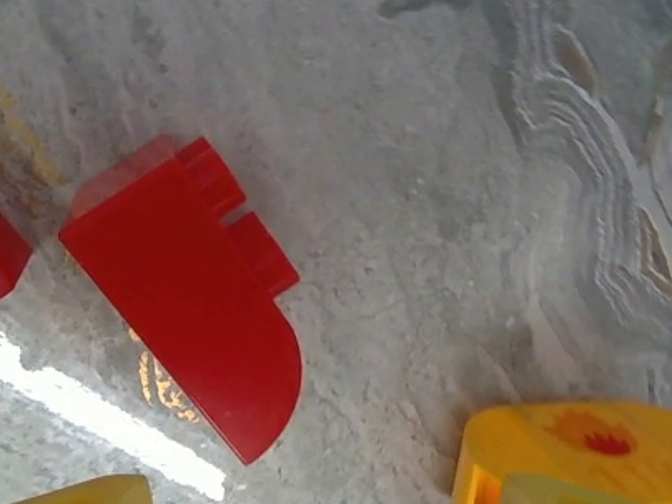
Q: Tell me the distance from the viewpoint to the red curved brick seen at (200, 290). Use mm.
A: 94 mm
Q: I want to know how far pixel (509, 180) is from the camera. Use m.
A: 0.138 m
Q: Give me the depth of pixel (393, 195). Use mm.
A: 132 mm
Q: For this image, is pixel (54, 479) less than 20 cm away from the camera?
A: yes
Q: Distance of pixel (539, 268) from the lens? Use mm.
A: 147 mm
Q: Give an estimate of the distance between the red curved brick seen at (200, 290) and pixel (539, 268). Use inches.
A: 3.3 in
